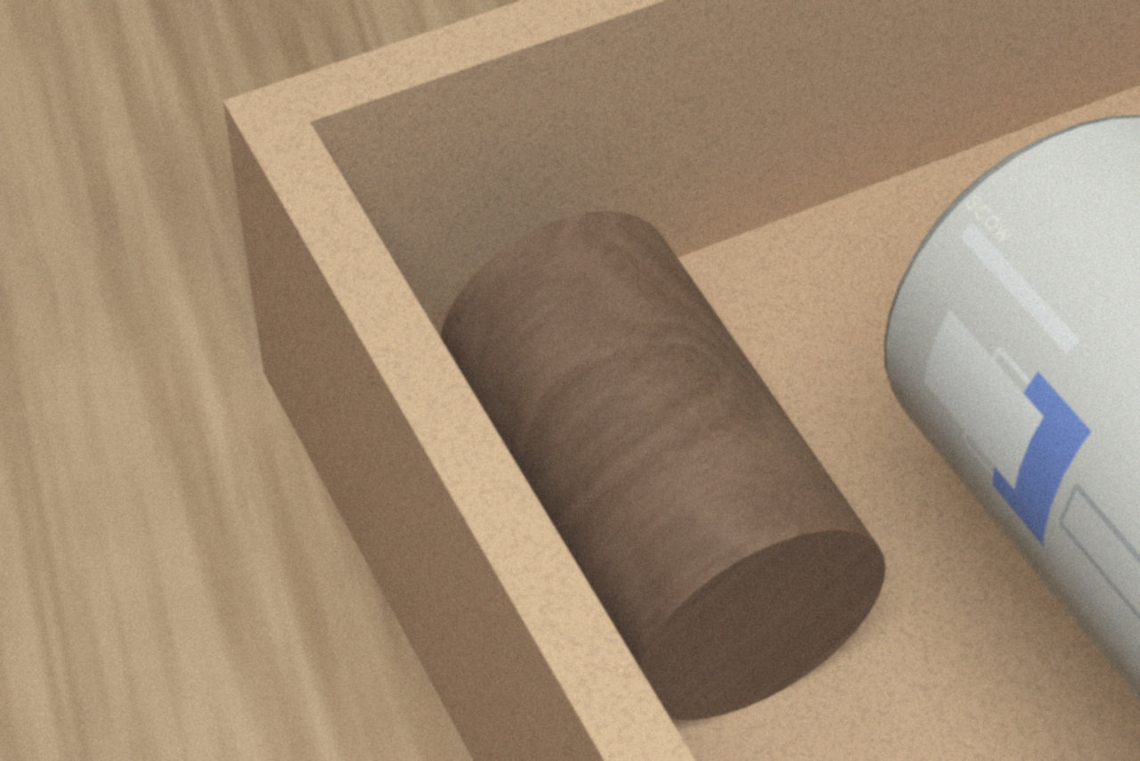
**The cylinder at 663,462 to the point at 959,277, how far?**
6.2 cm

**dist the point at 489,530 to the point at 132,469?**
12.5 cm

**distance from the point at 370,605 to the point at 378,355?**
7.6 cm

